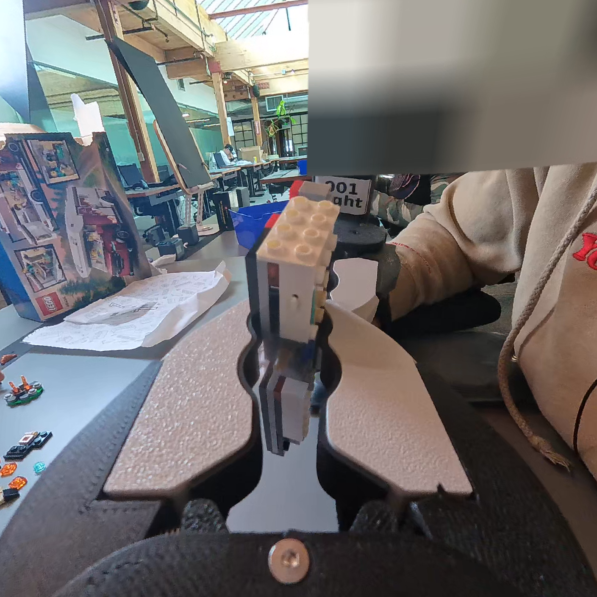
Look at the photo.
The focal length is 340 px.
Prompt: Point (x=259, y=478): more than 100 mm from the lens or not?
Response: Nope.

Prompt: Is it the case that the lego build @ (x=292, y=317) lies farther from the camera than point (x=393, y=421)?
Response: Yep.

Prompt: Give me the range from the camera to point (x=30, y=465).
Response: 254 mm.

